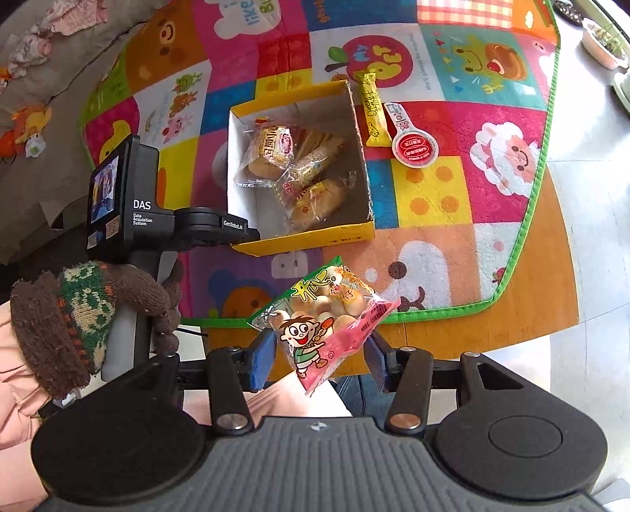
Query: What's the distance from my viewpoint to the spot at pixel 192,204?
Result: 41.5 cm.
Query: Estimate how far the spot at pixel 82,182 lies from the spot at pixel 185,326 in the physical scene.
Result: 84.5 cm.
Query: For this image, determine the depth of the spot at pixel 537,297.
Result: 30.7 cm.
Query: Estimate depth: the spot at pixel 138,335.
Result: 19.7 cm.
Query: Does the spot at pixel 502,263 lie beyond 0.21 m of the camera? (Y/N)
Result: Y.
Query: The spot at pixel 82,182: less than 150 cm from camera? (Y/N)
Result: Y.
